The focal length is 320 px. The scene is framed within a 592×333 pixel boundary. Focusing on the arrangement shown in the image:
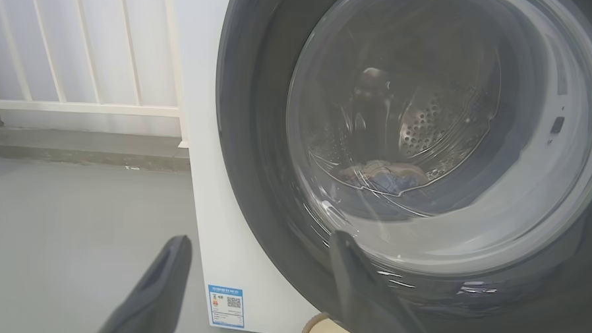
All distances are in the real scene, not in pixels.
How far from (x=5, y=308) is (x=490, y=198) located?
98.1cm

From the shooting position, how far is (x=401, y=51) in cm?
40.7

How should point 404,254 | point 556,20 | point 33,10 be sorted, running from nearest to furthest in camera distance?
point 556,20, point 404,254, point 33,10

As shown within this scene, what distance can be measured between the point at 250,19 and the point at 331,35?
0.10 m

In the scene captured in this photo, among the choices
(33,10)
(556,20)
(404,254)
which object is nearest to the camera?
(556,20)

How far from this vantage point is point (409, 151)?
470 mm

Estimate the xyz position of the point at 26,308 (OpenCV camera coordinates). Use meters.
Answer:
(-0.606, 0.319, 0.633)

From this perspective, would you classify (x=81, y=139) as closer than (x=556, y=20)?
No

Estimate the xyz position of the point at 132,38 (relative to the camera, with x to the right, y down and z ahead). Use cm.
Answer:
(-60.9, -47.8, 115.2)

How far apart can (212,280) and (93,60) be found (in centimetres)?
109.9

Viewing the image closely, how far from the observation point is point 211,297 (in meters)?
0.57

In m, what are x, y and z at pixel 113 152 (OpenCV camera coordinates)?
(-0.750, -0.057, 1.247)

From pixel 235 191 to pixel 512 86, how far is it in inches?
14.83

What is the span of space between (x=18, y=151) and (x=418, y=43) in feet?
5.42

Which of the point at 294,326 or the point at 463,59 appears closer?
the point at 463,59

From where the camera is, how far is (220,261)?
53.3cm

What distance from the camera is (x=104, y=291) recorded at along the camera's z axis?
2.293 ft

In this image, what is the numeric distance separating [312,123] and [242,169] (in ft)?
0.37

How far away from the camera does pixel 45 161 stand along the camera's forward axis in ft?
4.44

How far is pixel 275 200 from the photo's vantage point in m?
0.44

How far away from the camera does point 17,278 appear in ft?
2.34

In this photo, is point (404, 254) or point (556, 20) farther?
point (404, 254)

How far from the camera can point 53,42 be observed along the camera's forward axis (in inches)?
45.95
